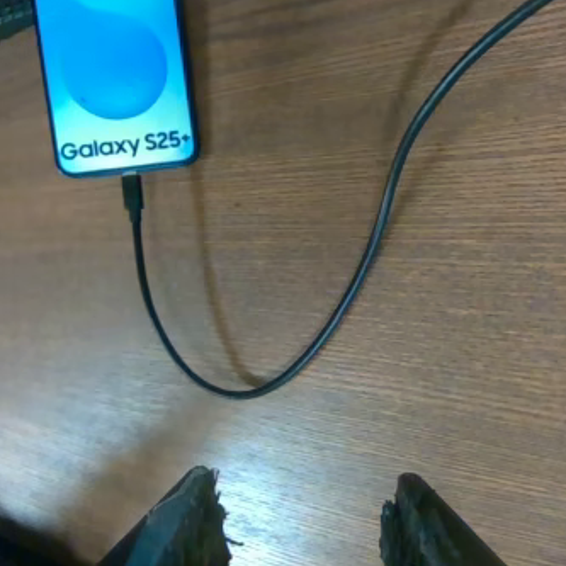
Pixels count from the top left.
Q: Suppose you drive the end effector forward by 550 millimeters. Would you still come up short of the phone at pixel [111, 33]? (yes/no)
A: no
Q: Horizontal alignment with the phone requires moving which way, left or right?
A: left
Q: Report the phone's offset above or below the gripper's aim line in the end effector's frame. A rough figure will do.
A: up 77 millimeters
